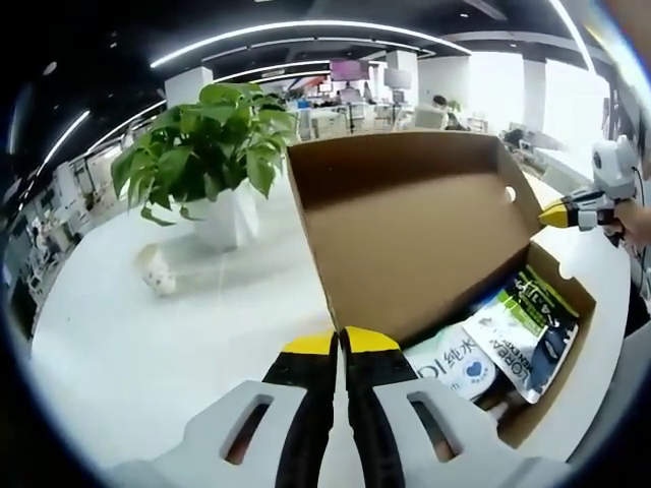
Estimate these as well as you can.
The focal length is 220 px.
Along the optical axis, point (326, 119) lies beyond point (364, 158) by two hundred forty-nine centimetres.
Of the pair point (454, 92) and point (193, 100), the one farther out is point (454, 92).
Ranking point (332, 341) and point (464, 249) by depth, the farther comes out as point (464, 249).
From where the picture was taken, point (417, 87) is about four hundred seventy-one centimetres away.
